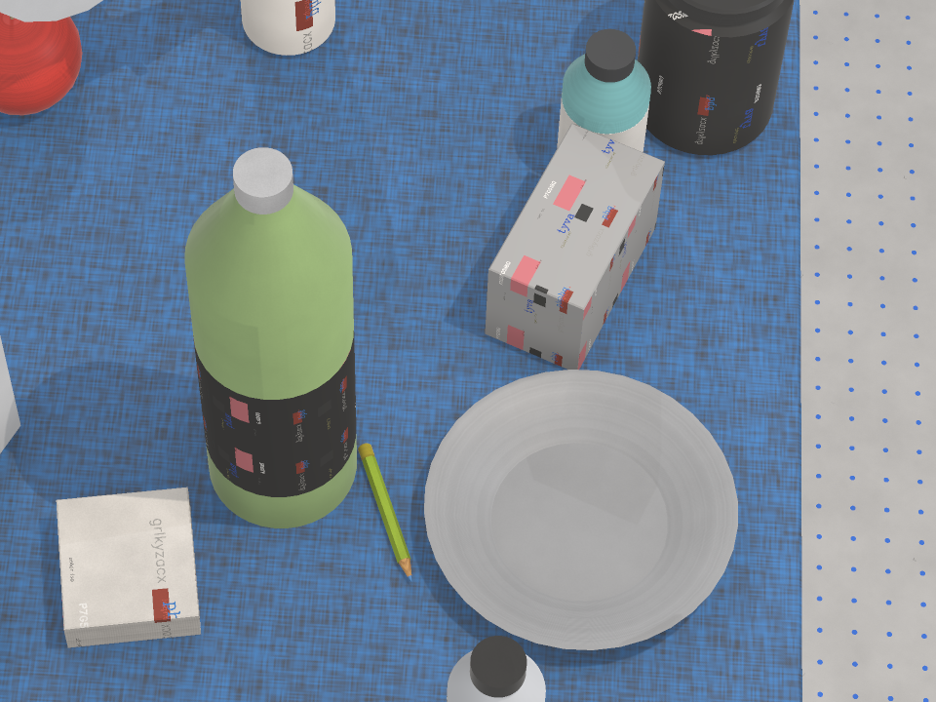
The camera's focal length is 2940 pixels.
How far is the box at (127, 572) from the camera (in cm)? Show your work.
True span ≈ 8.6 cm
Edges: (120, 493), (133, 640)
Apparent span = √((133 - 120)² + (640 - 493)²) = 148 px
Depth = focal length × true span / apparent span = 2940 × 8.6 / 148 = 170.8 cm
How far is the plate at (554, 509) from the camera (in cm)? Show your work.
True span ≈ 18.2 cm
Edges: (424, 509), (737, 509)
Apparent span = 737 - 424 = 313 px
Depth = focal length × true span / apparent span = 2940 × 18.2 / 313 = 171.0 cm
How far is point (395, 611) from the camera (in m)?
1.699
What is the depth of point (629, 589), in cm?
170.5
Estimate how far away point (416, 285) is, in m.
1.810
